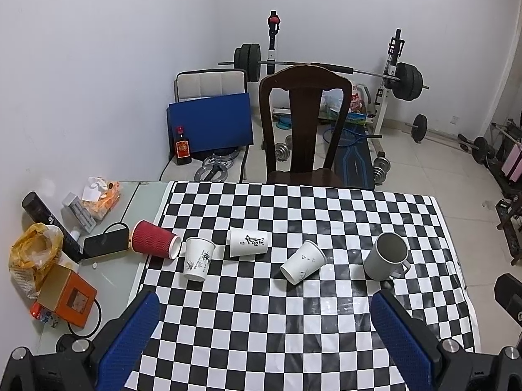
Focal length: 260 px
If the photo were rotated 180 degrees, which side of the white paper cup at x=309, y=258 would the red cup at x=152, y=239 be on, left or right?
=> right
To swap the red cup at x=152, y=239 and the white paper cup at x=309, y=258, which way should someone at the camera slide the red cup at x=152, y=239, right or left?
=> right
